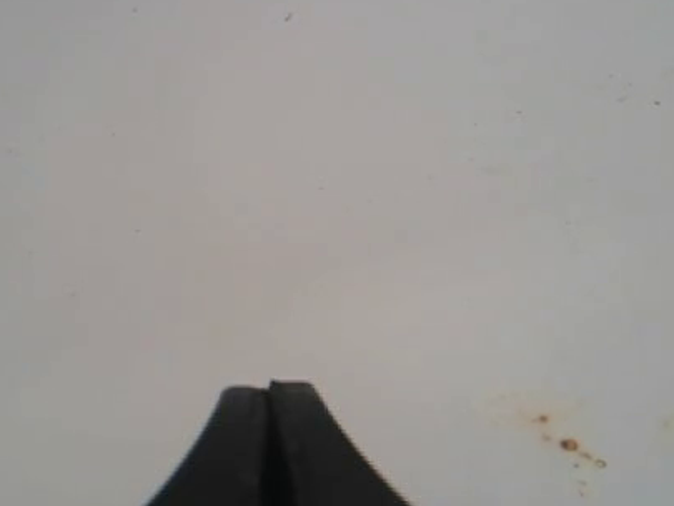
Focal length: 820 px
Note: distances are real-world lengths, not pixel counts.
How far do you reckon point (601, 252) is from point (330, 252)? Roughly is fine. 101 millimetres
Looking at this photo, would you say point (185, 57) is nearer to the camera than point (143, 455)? no
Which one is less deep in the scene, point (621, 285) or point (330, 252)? point (621, 285)
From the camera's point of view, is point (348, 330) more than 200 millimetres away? yes
